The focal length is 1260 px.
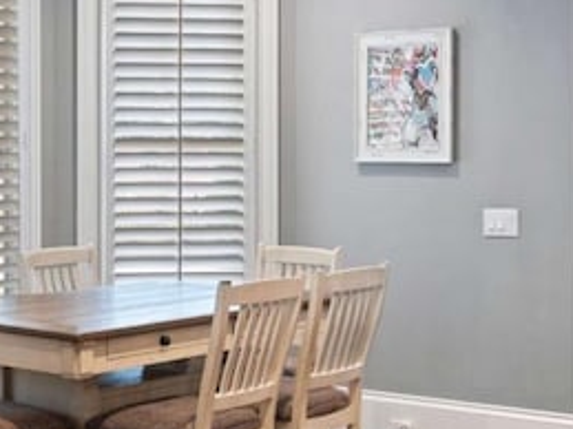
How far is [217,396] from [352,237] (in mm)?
2136

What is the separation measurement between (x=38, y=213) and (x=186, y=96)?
0.86 m

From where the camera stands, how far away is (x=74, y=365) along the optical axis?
3.62 meters

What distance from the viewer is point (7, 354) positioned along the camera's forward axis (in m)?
3.81

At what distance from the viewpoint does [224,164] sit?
19.1ft

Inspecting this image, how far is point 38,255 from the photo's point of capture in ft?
16.5

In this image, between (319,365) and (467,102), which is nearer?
(319,365)

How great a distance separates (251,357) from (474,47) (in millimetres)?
2129

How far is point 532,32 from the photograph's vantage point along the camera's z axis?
5.19m

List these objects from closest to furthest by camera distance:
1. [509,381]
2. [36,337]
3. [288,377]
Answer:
1. [36,337]
2. [288,377]
3. [509,381]

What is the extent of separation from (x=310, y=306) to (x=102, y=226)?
74.5 inches

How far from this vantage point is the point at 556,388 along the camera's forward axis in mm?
5210

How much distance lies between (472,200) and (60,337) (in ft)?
7.56

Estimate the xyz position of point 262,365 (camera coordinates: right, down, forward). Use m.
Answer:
(-0.07, 0.46, 3.85)

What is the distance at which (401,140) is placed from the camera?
18.2ft

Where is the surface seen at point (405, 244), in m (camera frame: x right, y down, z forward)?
(0.52, 0.13, 5.57)

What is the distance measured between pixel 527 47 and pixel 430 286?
1.11 metres

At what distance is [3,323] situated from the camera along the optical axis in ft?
12.5

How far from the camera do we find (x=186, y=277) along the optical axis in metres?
5.81

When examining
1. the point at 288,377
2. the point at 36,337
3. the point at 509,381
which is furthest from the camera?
the point at 509,381

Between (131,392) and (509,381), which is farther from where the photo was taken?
(509,381)

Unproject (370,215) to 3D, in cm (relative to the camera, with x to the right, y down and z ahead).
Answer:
(38, 0, 567)

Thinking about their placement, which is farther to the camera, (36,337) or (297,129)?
(297,129)
